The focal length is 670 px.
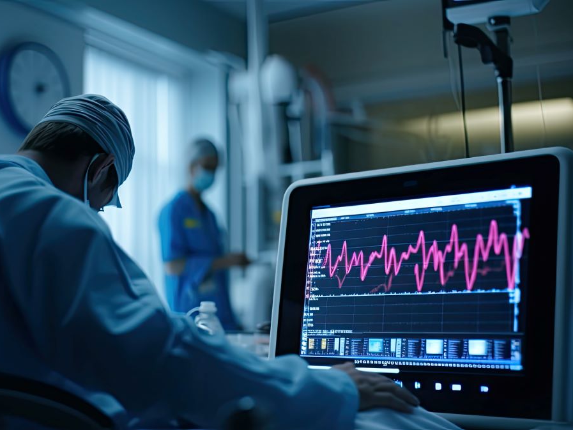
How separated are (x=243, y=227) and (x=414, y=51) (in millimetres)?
1860

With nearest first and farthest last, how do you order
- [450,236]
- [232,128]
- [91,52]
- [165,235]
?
[450,236]
[165,235]
[91,52]
[232,128]

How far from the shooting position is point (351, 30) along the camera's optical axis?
16.4 ft

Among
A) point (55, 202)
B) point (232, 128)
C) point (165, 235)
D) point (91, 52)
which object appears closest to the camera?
point (55, 202)

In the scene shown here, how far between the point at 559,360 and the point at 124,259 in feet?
1.54

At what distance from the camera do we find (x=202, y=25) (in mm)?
4981

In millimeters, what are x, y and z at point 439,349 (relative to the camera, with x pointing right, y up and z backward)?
(185, -163, -803)

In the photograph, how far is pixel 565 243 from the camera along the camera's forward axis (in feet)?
2.40

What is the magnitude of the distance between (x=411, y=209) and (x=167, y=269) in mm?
2895

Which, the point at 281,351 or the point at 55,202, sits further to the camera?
the point at 281,351

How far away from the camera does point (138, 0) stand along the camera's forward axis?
14.4 ft

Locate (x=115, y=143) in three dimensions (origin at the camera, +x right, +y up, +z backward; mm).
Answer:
(-238, 100, -945)

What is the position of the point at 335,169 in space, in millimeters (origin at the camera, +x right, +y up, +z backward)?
(355, 331, -4872)

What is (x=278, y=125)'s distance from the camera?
4389 millimetres

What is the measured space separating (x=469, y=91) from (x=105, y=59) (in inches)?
96.5

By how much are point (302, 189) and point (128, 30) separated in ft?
12.1

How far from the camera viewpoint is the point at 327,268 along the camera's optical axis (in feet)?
3.08

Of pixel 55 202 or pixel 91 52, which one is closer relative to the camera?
pixel 55 202

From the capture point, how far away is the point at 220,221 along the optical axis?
5.12 m

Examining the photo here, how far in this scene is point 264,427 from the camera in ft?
1.73

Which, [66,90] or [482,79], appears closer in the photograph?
[66,90]

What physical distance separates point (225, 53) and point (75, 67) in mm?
1633

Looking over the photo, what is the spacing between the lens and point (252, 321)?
145 inches
